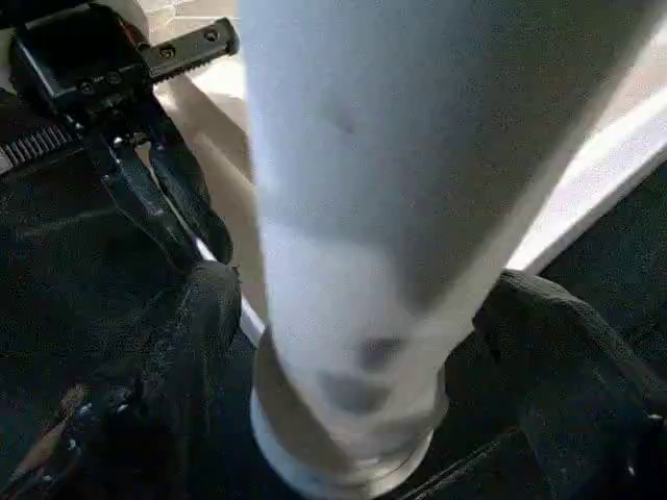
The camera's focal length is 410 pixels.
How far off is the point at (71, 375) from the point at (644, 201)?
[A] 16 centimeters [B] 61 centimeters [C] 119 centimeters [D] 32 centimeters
D
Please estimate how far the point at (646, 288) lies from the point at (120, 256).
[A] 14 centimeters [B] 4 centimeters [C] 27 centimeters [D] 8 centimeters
C
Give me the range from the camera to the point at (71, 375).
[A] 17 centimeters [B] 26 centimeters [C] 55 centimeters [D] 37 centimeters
A
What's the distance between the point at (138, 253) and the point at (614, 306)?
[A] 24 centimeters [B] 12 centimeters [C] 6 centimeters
A
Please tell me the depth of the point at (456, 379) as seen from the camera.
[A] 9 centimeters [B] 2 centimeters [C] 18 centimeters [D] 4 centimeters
C
